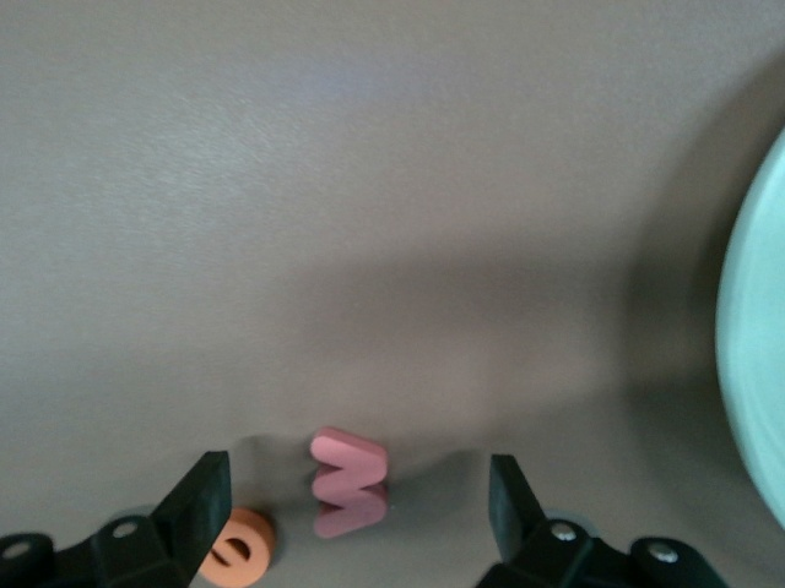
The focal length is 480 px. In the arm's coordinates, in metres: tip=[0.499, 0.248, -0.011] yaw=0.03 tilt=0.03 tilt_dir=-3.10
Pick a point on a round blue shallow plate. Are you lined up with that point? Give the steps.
Round blue shallow plate: pixel (751, 306)
Where the gripper would land: (364, 468)
Gap right in the picture ≈ 0.112 m
Gap up in the picture ≈ 0.058 m
Picture right, in the arm's axes = (cos(yaw), sin(yaw)) = (cos(0.03), sin(0.03)) = (1.000, 0.030)
Picture up, in the arm's axes = (-sin(yaw), cos(yaw)) = (-0.030, 1.000)
Move = gap right × picture right + gap up × picture up = 0.112 × (1.000, 0.030) + 0.058 × (-0.030, 1.000) = (0.110, 0.061) m
Target = tip + move = (0.499, 0.248) + (0.110, 0.061) = (0.609, 0.309) m
Length of the move = √(0.110² + 0.061²) = 0.126 m
Lined up (within 0.02 m)? 0.126 ≥ 0.02, so no
